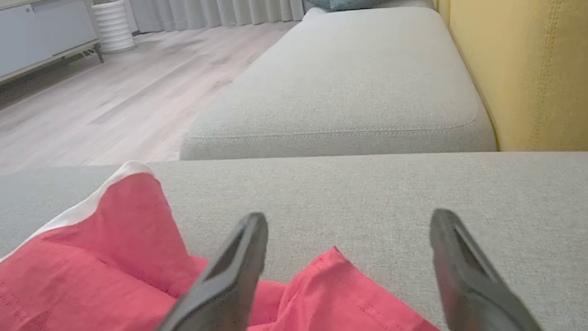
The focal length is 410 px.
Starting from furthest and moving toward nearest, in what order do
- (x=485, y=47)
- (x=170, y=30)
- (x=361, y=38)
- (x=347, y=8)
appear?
(x=170, y=30) → (x=347, y=8) → (x=361, y=38) → (x=485, y=47)

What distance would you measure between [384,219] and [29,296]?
0.262 metres

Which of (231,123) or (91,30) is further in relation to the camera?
(91,30)

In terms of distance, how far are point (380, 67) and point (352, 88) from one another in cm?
12.7

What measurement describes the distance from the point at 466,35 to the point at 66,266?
3.296 ft

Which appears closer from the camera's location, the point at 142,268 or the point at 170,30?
the point at 142,268

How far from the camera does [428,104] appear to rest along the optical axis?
67.5cm

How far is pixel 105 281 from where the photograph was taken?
25.8cm

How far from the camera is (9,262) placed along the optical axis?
281mm

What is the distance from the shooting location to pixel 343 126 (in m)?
0.668

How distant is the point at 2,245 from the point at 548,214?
0.527 m

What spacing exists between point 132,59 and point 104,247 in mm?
3139

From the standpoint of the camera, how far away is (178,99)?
2.103 metres

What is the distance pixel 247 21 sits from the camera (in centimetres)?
389.1

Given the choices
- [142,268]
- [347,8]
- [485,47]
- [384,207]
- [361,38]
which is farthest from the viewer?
[347,8]

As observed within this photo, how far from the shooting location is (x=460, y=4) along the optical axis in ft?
3.695

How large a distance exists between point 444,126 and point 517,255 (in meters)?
0.379

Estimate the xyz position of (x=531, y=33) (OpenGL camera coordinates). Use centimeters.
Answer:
(31.7, 17.8, -51.7)

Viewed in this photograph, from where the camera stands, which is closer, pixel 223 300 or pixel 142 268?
pixel 223 300

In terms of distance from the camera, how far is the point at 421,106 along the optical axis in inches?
26.38

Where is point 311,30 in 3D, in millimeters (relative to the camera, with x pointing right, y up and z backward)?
(59, 420, -1299)

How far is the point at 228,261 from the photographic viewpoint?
0.094m

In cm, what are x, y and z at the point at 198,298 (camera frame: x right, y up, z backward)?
(-1.9, -2.6, -8.1)
